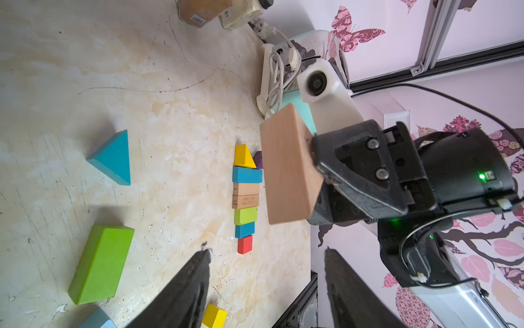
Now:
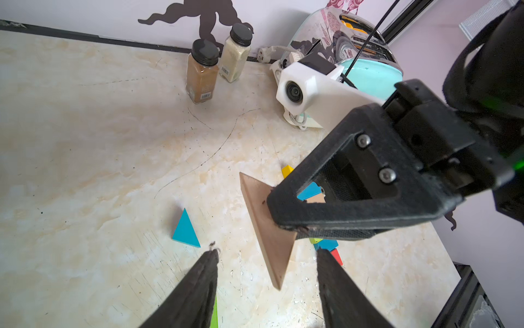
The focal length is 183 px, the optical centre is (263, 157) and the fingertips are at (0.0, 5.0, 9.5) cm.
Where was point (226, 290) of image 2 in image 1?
[137, 245]
